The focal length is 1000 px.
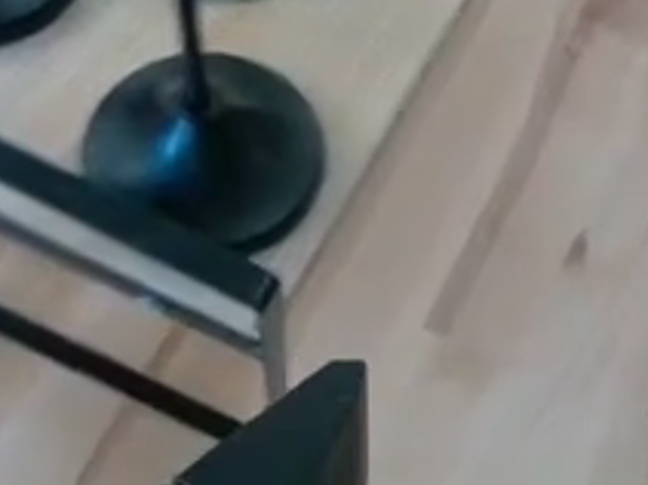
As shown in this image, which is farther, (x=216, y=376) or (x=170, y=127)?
(x=216, y=376)

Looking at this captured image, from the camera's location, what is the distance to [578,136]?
0.49m

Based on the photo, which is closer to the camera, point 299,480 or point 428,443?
point 299,480

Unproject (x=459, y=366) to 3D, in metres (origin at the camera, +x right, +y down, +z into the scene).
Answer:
(0.060, 0.054, 0.430)

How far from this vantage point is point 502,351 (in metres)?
0.43

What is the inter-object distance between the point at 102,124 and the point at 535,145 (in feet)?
0.83

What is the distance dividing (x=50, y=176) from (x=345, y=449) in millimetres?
183

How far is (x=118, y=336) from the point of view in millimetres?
433

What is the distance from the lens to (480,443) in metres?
0.41

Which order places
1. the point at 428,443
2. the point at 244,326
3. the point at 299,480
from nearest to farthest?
the point at 299,480 < the point at 244,326 < the point at 428,443

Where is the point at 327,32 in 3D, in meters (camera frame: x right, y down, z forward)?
(0.002, -0.068, 0.324)

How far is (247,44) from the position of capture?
32.1 cm

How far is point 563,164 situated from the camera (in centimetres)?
47.8

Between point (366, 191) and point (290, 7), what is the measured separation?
0.505 ft

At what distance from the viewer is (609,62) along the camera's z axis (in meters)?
0.51

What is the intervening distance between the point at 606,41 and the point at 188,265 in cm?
34.6

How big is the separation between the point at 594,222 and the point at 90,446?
0.805 ft

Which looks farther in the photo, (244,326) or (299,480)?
(244,326)

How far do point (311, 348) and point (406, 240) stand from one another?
6.8cm

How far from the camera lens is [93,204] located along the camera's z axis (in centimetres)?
25.1

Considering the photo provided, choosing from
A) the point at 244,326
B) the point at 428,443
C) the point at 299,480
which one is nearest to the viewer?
the point at 299,480

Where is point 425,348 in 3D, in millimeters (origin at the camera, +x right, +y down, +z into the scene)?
(45, 46, 433)

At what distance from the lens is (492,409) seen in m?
0.42
